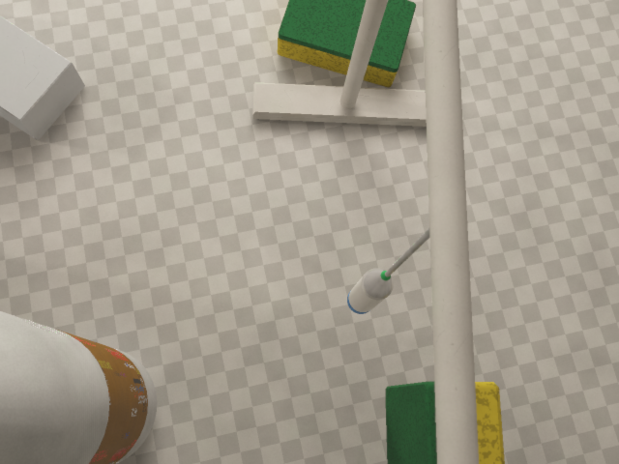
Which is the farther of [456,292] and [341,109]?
[341,109]

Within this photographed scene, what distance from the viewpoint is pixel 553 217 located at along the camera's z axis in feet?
1.78

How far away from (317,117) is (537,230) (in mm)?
208

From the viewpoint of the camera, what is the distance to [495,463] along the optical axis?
23.9 cm

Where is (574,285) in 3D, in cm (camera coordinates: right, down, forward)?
(22.0, 4.4, 53.0)

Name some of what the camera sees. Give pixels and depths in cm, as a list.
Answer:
- marker (369, 291): 36.7 cm

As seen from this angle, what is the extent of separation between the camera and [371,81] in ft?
1.83

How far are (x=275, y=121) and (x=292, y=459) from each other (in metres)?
0.28

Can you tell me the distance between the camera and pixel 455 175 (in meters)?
0.23

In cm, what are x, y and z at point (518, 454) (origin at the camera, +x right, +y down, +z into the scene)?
(16.1, 17.2, 49.3)

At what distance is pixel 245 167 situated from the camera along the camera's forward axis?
535mm

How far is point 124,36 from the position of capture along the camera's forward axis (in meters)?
0.56

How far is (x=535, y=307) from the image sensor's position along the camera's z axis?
1.715 feet

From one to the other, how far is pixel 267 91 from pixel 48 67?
0.17 metres

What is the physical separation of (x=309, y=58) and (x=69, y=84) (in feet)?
0.66

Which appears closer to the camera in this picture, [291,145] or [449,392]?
[449,392]

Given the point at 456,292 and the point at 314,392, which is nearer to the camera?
the point at 456,292

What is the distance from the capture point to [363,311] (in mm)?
421
